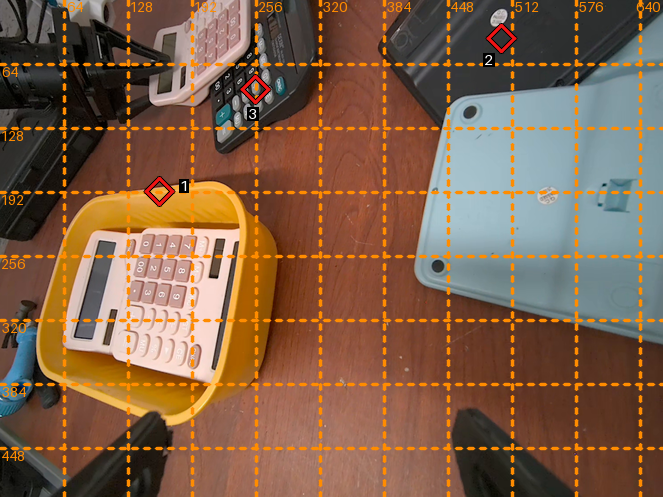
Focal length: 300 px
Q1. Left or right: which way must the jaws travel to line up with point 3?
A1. It's left for point 3.

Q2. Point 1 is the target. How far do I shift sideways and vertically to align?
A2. I'd say 13.1 centimetres left and 2.2 centimetres up.

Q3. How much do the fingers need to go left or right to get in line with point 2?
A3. Probably 11.7 centimetres right.

